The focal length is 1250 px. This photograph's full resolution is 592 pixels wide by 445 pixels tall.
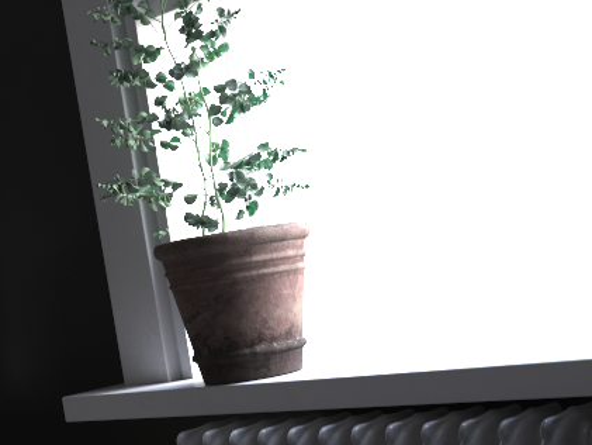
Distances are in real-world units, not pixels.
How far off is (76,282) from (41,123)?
0.48 meters

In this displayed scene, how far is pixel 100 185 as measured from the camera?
9.29 feet

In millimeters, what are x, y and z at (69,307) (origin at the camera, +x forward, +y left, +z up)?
(3656, 669, -251)

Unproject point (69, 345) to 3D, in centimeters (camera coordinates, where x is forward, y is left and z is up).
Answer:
(367, 67, -37)

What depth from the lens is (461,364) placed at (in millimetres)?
2474

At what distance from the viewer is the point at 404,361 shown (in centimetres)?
273

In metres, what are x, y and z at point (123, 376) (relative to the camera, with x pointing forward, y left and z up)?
(3.52, 0.49, -0.44)

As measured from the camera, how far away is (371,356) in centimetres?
298

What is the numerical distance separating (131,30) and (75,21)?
192mm

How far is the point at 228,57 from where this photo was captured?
3.57 metres

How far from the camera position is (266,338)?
283 cm

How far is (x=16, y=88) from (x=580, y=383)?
2.13 metres

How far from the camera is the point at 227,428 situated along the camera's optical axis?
2.82m

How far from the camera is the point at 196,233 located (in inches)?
128

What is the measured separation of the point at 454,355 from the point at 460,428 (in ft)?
1.26

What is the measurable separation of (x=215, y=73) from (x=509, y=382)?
152cm

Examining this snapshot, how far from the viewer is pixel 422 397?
2.46 meters

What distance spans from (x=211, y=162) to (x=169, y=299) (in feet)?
1.47
